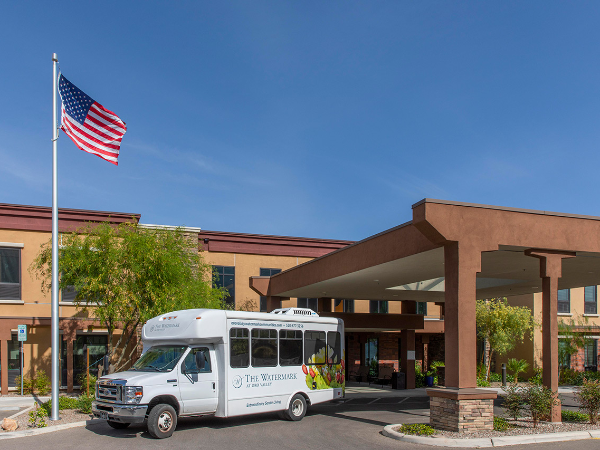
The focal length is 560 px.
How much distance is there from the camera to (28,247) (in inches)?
976

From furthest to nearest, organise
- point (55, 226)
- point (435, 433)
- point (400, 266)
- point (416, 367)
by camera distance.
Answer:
1. point (416, 367)
2. point (400, 266)
3. point (55, 226)
4. point (435, 433)

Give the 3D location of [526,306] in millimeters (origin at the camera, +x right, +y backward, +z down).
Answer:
(13210, -33193, 4748)

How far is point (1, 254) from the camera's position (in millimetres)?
24385

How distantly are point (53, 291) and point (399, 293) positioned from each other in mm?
16582

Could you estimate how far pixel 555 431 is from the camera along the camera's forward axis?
13.2 metres

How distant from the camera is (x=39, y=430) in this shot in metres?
13.5

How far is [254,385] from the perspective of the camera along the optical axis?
48.1 feet

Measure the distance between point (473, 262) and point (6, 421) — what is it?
11868 mm

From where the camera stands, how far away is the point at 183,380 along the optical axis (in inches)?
528

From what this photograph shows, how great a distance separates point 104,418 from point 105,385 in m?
0.74

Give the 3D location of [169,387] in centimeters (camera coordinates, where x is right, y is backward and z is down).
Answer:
(-306, -1312, 380)

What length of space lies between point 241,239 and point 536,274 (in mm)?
14876

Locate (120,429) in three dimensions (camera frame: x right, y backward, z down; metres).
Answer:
(-4.44, -13.85, 5.07)

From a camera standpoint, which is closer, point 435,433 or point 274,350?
point 435,433

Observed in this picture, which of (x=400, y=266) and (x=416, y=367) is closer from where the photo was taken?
(x=400, y=266)

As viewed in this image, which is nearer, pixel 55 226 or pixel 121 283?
pixel 55 226

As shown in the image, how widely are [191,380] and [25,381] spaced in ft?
44.7

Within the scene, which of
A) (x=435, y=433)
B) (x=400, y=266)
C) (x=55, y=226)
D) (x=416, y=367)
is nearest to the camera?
(x=435, y=433)

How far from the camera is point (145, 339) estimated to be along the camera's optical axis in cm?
1481

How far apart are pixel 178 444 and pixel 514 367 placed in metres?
24.7

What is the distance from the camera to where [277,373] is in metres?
15.3

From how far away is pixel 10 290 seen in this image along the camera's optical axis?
957 inches
